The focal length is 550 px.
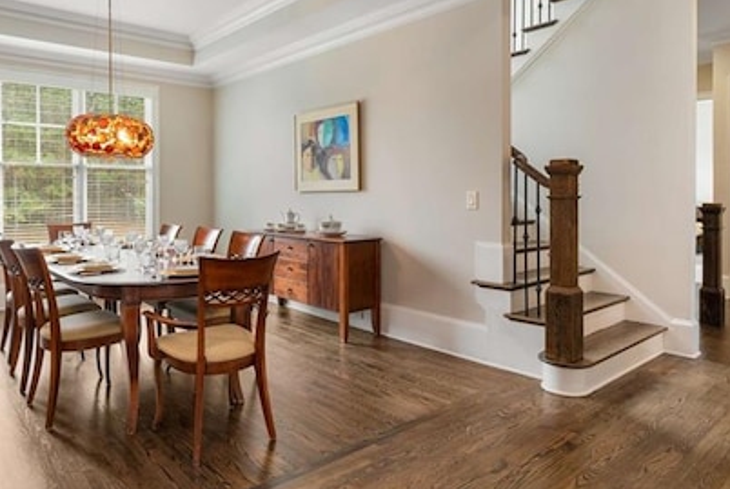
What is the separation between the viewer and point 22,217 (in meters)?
5.31

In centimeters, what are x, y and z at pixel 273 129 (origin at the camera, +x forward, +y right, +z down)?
(575, -100, -124)

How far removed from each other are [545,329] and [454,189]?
3.98 ft

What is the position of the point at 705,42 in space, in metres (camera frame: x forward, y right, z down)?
(6.24, 3.67, -2.21)

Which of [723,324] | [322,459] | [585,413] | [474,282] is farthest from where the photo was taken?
[723,324]

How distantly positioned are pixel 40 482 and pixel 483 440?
1.97m

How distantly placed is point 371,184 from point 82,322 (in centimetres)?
264

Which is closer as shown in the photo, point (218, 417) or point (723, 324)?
point (218, 417)

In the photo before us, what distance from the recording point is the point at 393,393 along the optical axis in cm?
338

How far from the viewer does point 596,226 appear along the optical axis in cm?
468

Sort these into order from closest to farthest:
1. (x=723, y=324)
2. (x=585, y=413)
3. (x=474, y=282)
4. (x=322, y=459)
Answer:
(x=322, y=459) → (x=585, y=413) → (x=474, y=282) → (x=723, y=324)

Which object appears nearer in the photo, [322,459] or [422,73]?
[322,459]

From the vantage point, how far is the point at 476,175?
403cm

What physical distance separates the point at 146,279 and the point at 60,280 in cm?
58

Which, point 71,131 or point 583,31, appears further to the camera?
point 583,31

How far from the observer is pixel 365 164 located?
483 cm

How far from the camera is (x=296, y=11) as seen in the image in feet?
15.0

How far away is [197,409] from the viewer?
2.50 meters

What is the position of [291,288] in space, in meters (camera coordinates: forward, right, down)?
(4.87, -0.67, 0.38)

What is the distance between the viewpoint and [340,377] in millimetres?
3632

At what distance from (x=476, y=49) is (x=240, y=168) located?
10.8 ft

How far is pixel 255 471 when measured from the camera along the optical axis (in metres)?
2.40

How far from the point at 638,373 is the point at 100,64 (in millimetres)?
5685
